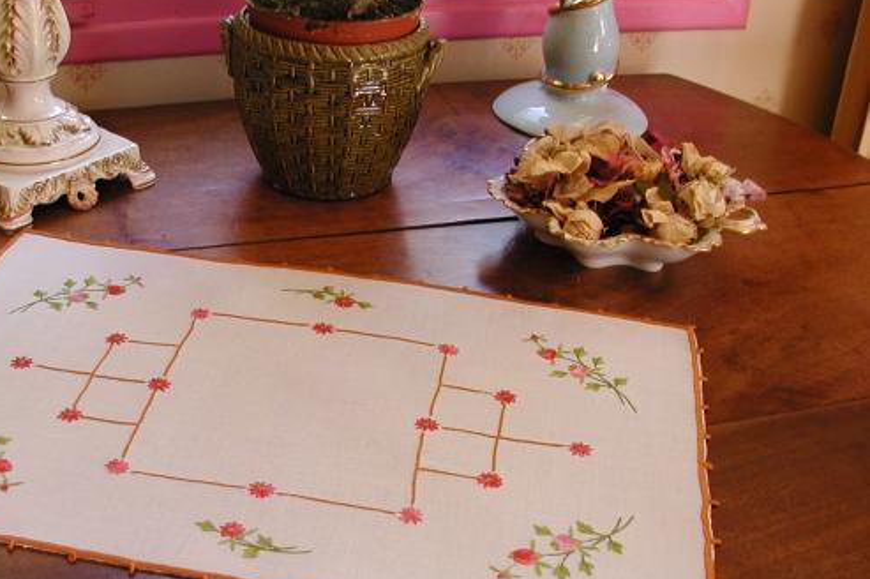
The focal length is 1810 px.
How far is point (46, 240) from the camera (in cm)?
129.1
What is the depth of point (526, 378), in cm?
114.8
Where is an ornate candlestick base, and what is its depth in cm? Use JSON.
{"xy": [30, 179], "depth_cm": 131.4}
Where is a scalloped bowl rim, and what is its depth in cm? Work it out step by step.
Location: (602, 244)
Edges: (487, 193), (712, 249)
Apparent span = √((712 − 487)² + (249 − 193)²) = 232 px
Physical span ≈ 16.1 cm
Depth = focal length × physical span / apparent span = 1810 × 16.1 / 232 = 125.6 cm
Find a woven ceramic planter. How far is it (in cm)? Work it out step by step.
Location: (329, 106)
Edges: (237, 97), (417, 115)
Apparent span = √((417 − 237)² + (115 − 97)²) = 181 px
Physical span ≈ 13.0 cm
Depth = focal length × physical span / apparent span = 1810 × 13.0 / 181 = 130.0 cm
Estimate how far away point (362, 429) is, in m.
1.098
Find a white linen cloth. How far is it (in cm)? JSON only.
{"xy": [315, 447], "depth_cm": 108.3}
